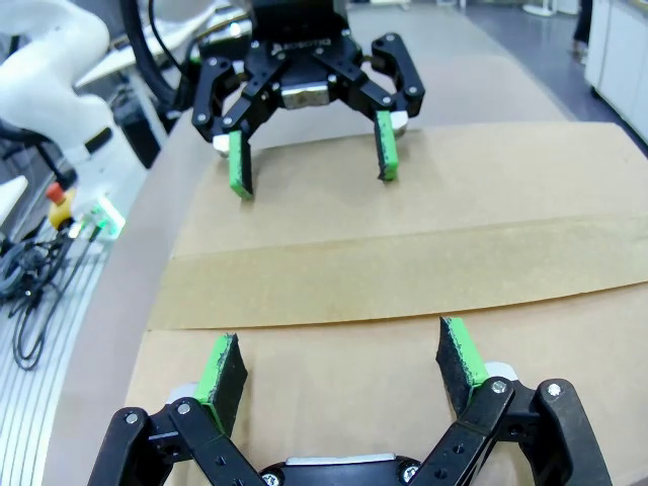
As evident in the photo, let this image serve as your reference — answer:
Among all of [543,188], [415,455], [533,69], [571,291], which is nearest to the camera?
[415,455]

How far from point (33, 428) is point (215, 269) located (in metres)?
0.50

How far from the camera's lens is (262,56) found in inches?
8.60

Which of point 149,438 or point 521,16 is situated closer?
point 149,438

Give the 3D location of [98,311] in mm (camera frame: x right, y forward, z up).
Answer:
(-233, 330, -63)

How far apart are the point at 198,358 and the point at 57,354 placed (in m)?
0.49

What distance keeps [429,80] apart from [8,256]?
877 millimetres

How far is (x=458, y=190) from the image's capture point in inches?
7.48

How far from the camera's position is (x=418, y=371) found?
134mm

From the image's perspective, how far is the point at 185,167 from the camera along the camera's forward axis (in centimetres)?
47.0

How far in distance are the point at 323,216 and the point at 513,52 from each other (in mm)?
3126

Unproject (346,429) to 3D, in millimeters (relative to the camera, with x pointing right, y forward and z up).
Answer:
(8, 123, -65)

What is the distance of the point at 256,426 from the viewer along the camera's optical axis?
129 mm

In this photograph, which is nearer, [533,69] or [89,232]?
[89,232]

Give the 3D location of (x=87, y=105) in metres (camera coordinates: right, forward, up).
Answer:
(-0.366, 0.459, 0.223)

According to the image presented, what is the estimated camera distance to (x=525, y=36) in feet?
8.67

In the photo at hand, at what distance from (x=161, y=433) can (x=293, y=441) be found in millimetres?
52

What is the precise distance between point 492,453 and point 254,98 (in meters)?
0.22

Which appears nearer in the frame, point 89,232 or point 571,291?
point 571,291

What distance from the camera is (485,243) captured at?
0.542 feet

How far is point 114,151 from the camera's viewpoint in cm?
53.2

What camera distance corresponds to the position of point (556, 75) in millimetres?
2117

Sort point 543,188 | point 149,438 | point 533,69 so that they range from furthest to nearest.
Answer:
point 533,69 → point 543,188 → point 149,438
